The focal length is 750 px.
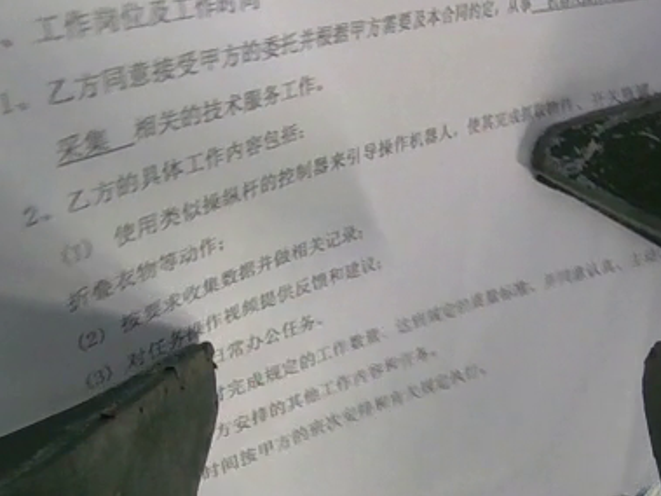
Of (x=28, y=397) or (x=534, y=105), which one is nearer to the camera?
(x=28, y=397)

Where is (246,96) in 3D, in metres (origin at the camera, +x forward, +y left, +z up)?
(0.134, 0.014, 0.026)

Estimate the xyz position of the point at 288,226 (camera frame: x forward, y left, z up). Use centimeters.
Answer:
(15.2, 0.8, 0.4)

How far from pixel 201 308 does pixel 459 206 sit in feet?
0.242

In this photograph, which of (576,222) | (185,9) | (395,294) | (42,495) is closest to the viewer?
(42,495)

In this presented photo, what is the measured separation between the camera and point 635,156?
184 millimetres

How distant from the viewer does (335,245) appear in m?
0.164

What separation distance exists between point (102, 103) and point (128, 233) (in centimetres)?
2.2

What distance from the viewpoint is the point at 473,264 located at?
20.1 centimetres

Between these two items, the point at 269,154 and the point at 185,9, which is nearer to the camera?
the point at 185,9

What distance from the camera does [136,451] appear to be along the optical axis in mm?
114

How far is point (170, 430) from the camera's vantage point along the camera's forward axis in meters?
0.128

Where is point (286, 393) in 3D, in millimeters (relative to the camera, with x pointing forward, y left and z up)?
(173, 9, -33)

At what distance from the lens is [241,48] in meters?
0.129

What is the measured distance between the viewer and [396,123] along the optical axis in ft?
0.531

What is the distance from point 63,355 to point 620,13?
164 mm

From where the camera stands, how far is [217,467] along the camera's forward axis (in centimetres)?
16.7

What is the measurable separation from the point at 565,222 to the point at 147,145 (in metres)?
0.136

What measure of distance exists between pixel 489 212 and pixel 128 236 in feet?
0.332

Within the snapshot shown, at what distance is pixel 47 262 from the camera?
122 millimetres

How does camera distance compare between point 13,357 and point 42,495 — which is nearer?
point 42,495

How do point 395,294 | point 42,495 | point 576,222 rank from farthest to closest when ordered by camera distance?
point 576,222 > point 395,294 > point 42,495

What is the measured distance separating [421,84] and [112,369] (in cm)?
8.4
